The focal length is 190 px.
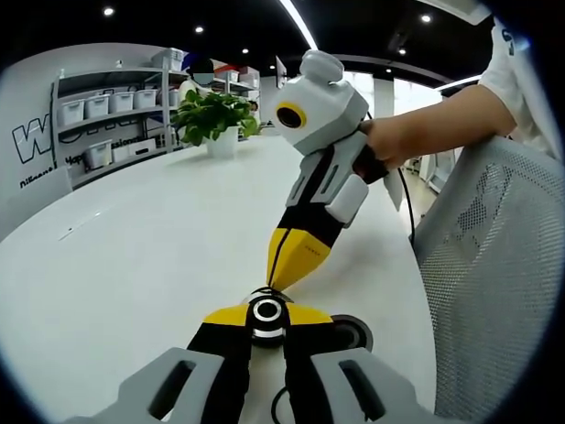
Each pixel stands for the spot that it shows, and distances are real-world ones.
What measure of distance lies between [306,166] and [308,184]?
26 millimetres

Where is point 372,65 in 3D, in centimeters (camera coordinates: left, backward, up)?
(-252.0, -376.4, 403.5)

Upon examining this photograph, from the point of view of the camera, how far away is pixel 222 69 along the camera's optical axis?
3331mm

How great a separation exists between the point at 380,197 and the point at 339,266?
0.800 ft

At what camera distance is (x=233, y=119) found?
2.233 ft

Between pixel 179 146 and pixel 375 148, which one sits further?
pixel 179 146

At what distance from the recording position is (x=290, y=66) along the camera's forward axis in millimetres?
4481

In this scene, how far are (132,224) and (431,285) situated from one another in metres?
0.44

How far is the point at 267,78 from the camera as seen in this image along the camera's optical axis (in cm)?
488.0

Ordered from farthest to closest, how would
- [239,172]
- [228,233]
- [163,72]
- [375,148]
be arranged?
[163,72] > [239,172] > [228,233] > [375,148]

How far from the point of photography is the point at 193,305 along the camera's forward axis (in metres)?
0.14

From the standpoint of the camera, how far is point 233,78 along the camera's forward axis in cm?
312.3

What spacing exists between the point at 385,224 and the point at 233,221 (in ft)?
0.75

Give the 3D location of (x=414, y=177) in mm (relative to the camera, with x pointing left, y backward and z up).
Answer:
(-3280, -3949, 875)

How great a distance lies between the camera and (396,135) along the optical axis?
0.525 feet

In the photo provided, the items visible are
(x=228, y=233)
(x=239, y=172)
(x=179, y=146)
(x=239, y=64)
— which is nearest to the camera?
(x=228, y=233)

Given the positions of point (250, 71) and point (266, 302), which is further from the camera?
point (250, 71)

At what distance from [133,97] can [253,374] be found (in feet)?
8.32

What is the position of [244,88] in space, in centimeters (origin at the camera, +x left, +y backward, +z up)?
(81.2, -366.4, 279.0)

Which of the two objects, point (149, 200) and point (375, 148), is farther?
point (149, 200)

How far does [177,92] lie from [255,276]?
2811mm

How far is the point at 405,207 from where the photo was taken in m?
2.26

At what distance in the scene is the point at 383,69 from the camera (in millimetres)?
3757
